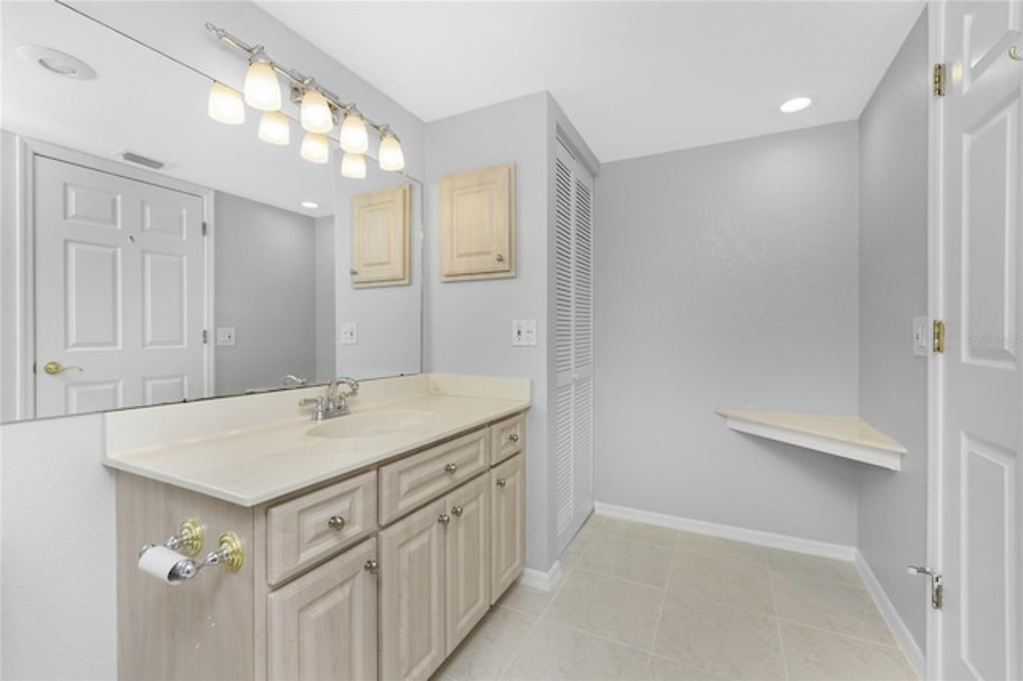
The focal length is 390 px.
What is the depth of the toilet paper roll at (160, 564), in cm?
75.3
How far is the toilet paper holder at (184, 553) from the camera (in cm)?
80.7
